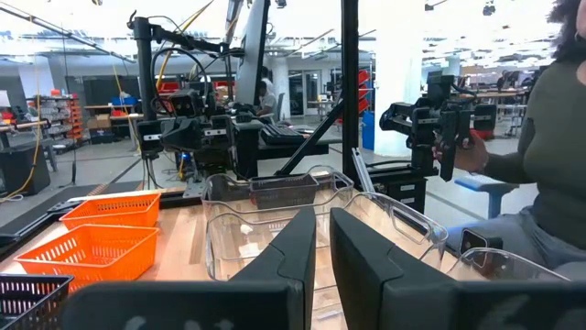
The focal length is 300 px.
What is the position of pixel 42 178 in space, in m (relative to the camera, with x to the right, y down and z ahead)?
(-2.593, 0.106, 3.002)

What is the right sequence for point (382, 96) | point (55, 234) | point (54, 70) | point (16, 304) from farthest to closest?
1. point (54, 70)
2. point (382, 96)
3. point (55, 234)
4. point (16, 304)

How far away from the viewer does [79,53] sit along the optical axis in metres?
3.729

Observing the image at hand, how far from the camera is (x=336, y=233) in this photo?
8.7 centimetres

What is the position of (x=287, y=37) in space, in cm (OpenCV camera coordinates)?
(-10.9, -165.3, 373.9)

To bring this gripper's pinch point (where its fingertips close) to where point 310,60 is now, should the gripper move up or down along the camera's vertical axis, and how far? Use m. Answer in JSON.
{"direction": "up", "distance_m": 1.396}

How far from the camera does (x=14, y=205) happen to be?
2.536m

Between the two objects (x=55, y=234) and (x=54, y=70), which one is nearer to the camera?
(x=55, y=234)

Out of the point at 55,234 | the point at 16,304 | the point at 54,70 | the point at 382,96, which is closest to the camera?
the point at 16,304

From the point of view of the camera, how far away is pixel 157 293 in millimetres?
35

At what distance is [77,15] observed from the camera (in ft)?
11.796

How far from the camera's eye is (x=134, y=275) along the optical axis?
0.387 meters

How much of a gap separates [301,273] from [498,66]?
476.4 cm

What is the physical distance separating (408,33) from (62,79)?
4257 millimetres

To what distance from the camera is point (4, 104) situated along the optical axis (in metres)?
3.465

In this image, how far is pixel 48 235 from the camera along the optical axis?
495mm

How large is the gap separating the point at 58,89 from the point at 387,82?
4131mm

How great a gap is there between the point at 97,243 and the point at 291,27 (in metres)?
3.756

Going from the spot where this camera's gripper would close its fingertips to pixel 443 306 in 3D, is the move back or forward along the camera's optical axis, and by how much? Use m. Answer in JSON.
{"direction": "back", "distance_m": 0.071}

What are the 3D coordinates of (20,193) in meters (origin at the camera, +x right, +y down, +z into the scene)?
(-2.631, 0.248, 2.804)

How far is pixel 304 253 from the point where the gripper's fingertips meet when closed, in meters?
0.041

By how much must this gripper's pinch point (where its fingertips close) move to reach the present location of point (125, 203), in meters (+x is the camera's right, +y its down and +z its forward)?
(-0.326, 0.048, 0.439)

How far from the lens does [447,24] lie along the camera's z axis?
12.565ft

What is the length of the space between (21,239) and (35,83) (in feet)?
14.636

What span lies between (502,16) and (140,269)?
15.404 ft

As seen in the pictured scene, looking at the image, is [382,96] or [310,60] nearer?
[382,96]
